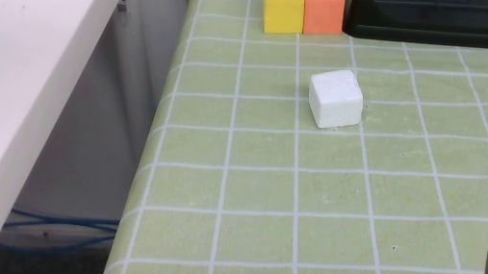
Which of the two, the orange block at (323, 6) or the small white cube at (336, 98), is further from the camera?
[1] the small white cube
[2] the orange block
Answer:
[2]
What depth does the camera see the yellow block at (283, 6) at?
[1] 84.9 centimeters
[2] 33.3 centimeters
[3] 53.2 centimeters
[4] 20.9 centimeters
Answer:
[3]
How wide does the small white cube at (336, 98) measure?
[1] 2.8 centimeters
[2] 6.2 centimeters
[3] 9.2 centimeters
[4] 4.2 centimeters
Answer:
[4]
